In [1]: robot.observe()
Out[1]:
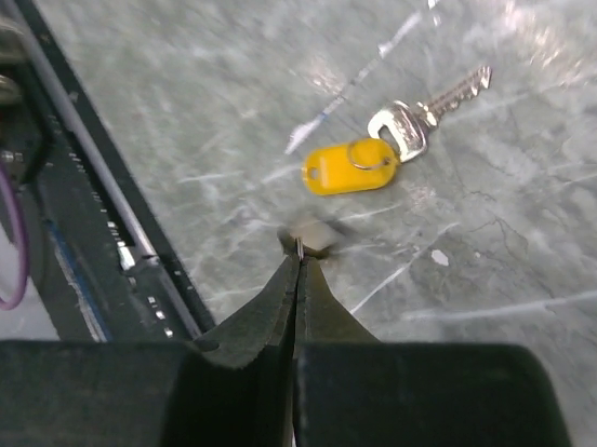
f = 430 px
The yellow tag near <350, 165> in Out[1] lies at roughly 0.188 metres from the camera.
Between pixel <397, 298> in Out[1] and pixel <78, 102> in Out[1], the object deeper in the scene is pixel <78, 102> in Out[1].
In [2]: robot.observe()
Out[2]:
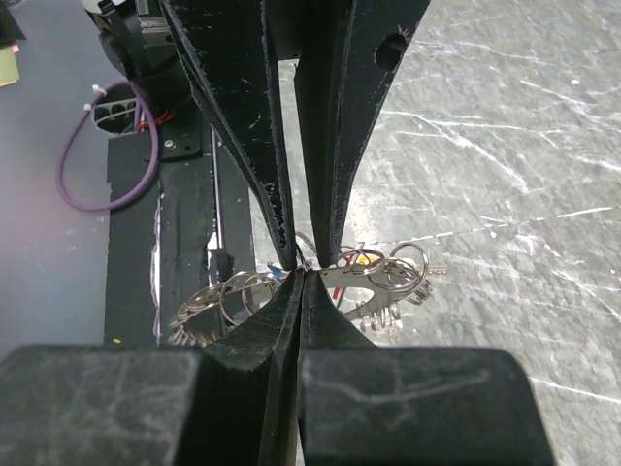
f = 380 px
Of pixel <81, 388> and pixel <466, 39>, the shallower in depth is pixel <81, 388>.
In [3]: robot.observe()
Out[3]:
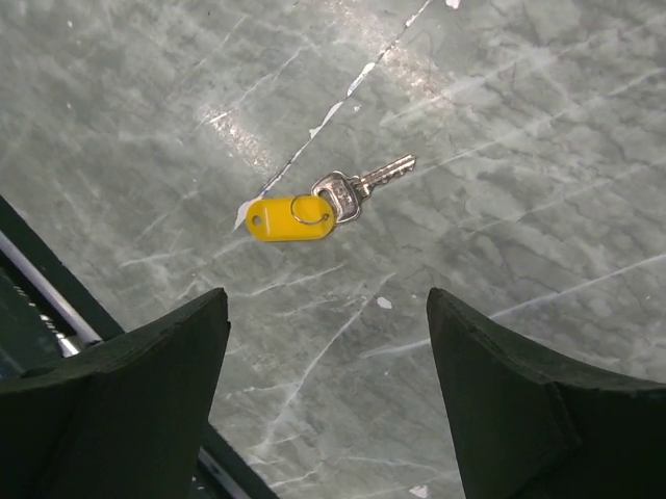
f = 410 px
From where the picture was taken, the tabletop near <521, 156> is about 0.182 metres away.
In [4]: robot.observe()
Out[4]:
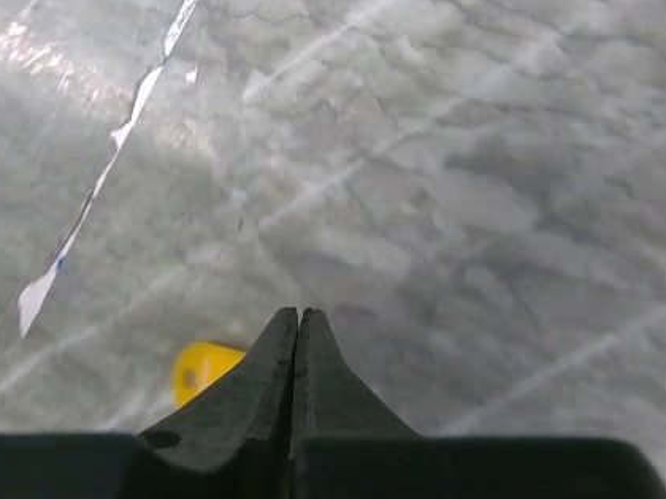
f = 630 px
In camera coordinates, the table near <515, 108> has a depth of 0.148 metres.
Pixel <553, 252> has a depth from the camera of 0.159 metres.
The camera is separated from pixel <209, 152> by 0.157 metres.
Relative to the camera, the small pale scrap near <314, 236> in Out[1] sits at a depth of 0.210 metres.
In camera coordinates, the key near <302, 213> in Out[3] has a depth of 0.205 metres.
